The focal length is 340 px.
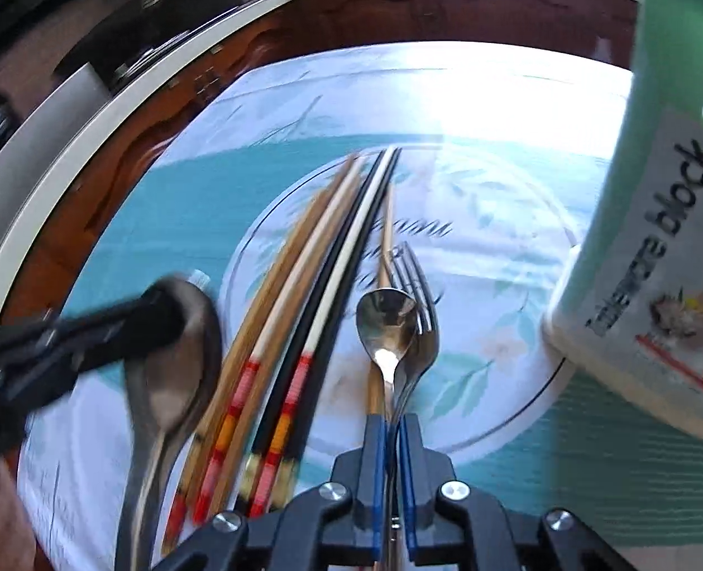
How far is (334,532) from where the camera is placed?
0.205ft

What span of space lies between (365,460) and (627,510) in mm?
111

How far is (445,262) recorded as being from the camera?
16.2 cm

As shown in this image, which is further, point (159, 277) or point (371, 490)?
point (159, 277)

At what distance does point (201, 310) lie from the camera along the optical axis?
0.356 feet

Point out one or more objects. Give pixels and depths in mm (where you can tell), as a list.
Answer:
- four-tined steel fork (417, 286)
- small shiny steel spoon (387, 325): 133 mm

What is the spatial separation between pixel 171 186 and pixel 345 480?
0.326 meters

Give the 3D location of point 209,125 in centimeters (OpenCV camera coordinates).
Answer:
(-17.6, -19.9, 36.1)

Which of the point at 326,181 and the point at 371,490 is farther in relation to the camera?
the point at 326,181

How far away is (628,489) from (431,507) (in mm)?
96

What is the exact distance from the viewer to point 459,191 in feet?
0.608

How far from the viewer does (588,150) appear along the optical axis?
0.597 ft

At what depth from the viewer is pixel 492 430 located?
0.116 m

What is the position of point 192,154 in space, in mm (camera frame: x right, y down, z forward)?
(-174, -147, 327)

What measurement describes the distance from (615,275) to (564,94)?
0.254 metres

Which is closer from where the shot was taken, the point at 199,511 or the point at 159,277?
the point at 199,511

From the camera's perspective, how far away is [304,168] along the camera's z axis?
0.239 metres

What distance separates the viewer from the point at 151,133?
0.445 m
